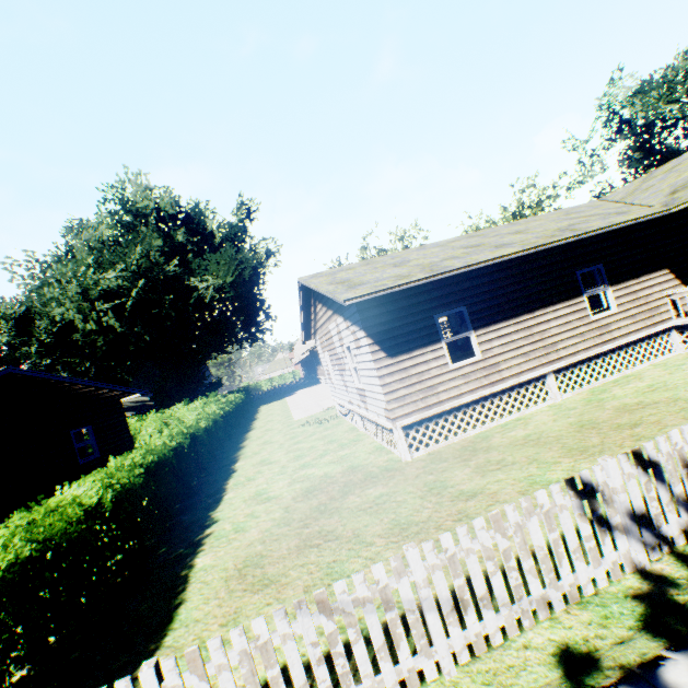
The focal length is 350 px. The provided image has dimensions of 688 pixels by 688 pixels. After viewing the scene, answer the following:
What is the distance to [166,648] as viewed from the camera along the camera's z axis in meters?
5.07

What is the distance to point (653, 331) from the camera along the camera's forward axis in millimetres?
11210

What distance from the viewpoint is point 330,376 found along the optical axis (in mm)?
17692

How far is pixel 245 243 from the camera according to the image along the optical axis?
144 ft

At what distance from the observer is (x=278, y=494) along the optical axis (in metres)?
9.92

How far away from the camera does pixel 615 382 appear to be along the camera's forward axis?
34.9ft

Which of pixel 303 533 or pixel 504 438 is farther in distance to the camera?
pixel 504 438

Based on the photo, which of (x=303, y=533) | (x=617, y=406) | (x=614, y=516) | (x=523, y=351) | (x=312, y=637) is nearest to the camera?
(x=312, y=637)

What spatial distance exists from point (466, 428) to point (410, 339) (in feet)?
11.2

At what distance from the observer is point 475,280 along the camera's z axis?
1025 cm

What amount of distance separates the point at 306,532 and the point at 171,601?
2632mm

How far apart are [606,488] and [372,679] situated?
3150 millimetres

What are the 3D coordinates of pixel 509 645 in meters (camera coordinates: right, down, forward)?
(1.68, 3.08, 3.56)

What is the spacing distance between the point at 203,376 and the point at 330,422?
28.0m

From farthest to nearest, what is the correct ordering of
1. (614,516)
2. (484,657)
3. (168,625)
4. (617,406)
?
1. (617,406)
2. (168,625)
3. (614,516)
4. (484,657)

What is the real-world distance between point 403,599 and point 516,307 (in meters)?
9.13

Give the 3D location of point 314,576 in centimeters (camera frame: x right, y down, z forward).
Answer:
(-48, 379, 567)

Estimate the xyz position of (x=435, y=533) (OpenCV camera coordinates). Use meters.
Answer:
(1.54, 3.16, 5.84)

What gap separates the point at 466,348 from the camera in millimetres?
20985

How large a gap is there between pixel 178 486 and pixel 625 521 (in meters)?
11.7

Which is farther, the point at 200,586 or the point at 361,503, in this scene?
the point at 361,503

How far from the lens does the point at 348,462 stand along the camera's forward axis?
1090 cm

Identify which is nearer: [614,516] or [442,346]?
[614,516]
